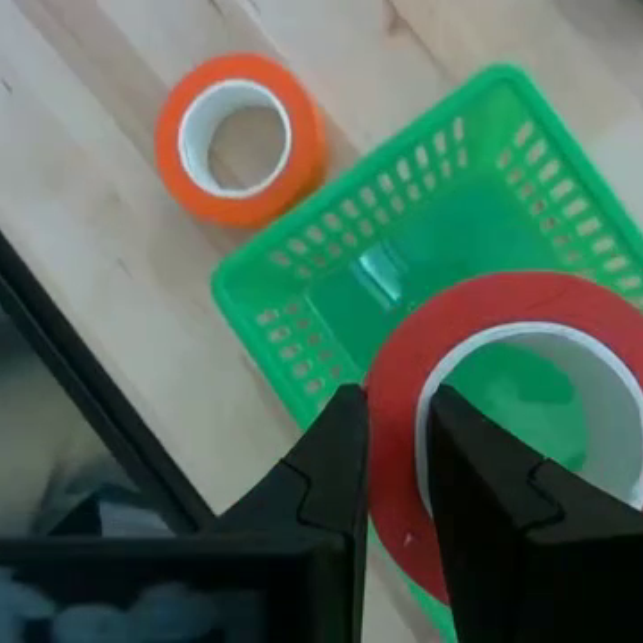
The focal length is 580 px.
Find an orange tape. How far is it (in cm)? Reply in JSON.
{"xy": [236, 81], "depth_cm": 21.2}
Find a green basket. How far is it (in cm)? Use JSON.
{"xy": [479, 197], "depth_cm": 22.5}
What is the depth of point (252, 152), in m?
0.24
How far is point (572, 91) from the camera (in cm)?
21.7
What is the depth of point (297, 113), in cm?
21.0
